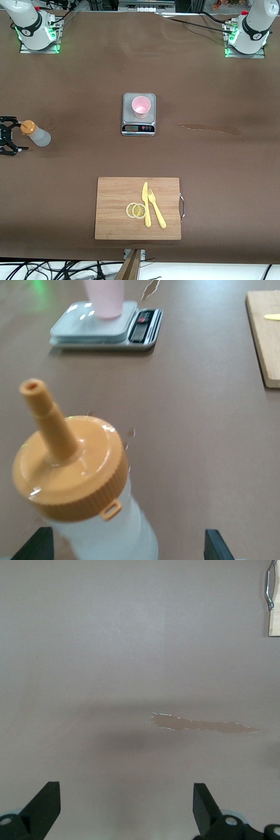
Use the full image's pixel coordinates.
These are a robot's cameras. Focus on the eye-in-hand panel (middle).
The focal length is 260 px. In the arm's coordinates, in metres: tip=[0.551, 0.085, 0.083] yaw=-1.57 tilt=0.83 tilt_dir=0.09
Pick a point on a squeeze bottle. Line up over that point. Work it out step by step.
Squeeze bottle: pixel (90, 505)
Going straight down, the gripper lands at: (131, 534)
Gap right in the picture ≈ -0.010 m
Gap up in the picture ≈ -0.008 m, ignoring height (the point only appears above the landing spot because of the viewpoint)
Picture right, in the arm's axes = (cos(yaw), sin(yaw)) = (cos(-1.57), sin(-1.57)) = (0.001, -1.000)
Picture up, in the arm's axes = (-sin(yaw), cos(yaw)) = (1.000, 0.001)
Move = gap right × picture right + gap up × picture up = -0.010 × (0.001, -1.000) + (-0.008) × (1.000, 0.001) = (-0.008, 0.010) m
Goal = tip + move = (0.551, 0.085) + (-0.008, 0.010) = (0.543, 0.095) m
Length of the move = √((-0.008)² + 0.010²) = 0.013 m
Lined up to begin with (within 0.02 m)? 0.013 < 0.02, so yes
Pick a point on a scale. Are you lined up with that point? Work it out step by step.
Scale: pixel (104, 326)
Going straight down, the gripper lands at: (131, 534)
Gap right in the picture ≈ -0.071 m
Gap up in the picture ≈ 0.414 m
Picture right, in the arm's axes = (cos(yaw), sin(yaw)) = (cos(-1.57), sin(-1.57)) = (0.001, -1.000)
Picture up, in the arm's axes = (-sin(yaw), cos(yaw)) = (1.000, 0.001)
Move = gap right × picture right + gap up × picture up = -0.071 × (0.001, -1.000) + 0.414 × (1.000, 0.001) = (0.414, 0.071) m
Goal = tip + move = (0.551, 0.085) + (0.414, 0.071) = (0.965, 0.156) m
Length of the move = √(0.414² + 0.071²) = 0.420 m
Lined up (within 0.02 m)? 0.420 ≥ 0.02, so no
